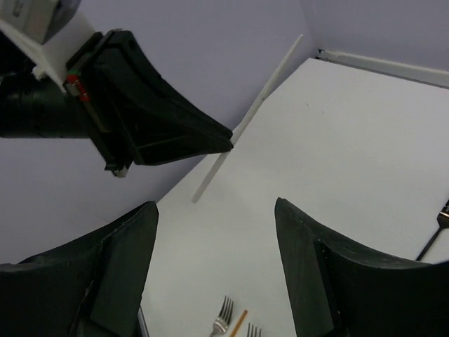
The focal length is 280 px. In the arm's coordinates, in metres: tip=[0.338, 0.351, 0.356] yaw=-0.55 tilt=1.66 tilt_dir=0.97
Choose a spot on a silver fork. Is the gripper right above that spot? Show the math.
Silver fork: pixel (220, 326)
Spot straight below the gripper: below the picture
Offset right in the picture ≈ -0.188 m
Offset up in the picture ≈ 0.047 m
Picture right, in the arm's axes = (cos(yaw), sin(yaw)) = (cos(-0.55), sin(-0.55)) = (0.853, -0.523)
Picture up, in the arm's axes = (-sin(yaw), cos(yaw)) = (0.523, 0.853)
Move = offset right · picture right + offset up · picture up = -0.188 · (0.853, -0.523) + 0.047 · (0.523, 0.853) = (-0.136, 0.138) m
Target = tip + move = (0.338, 0.351) + (-0.136, 0.138) = (0.202, 0.489) m
Distance to move = √((-0.136)² + 0.138²) = 0.194 m
Lined up (within 0.02 m)? 0.194 ≥ 0.02, so no
